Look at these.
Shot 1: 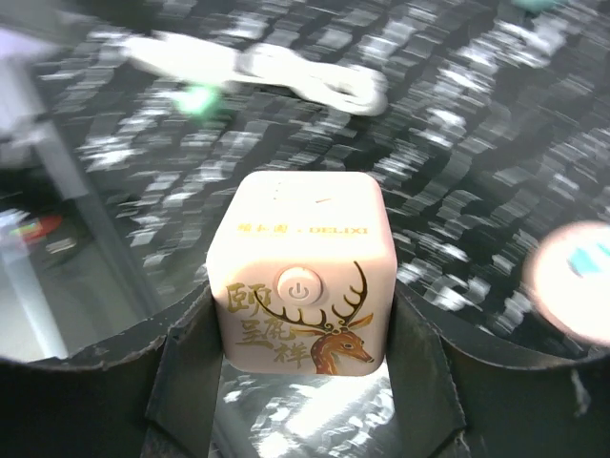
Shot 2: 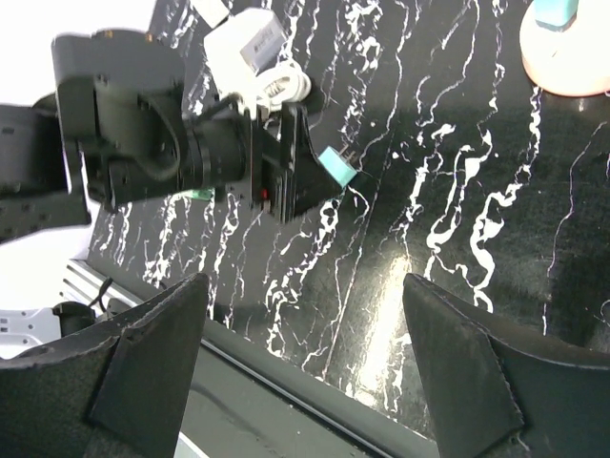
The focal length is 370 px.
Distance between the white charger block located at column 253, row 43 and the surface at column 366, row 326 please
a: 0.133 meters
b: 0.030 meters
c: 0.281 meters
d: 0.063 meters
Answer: c
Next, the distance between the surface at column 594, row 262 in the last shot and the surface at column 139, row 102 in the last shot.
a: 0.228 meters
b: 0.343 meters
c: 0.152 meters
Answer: b
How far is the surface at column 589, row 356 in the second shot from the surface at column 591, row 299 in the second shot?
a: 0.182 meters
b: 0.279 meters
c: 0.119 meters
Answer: b
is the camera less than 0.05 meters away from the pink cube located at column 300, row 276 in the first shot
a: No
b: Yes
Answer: a
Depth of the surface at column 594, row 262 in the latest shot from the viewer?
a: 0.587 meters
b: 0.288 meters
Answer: b
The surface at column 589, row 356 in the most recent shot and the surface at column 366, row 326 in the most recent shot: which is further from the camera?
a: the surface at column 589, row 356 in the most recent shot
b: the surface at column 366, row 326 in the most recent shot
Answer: b
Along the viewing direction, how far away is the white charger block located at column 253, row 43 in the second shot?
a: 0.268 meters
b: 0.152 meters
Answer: a
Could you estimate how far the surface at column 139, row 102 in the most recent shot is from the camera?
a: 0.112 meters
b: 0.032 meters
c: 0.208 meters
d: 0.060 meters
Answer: c
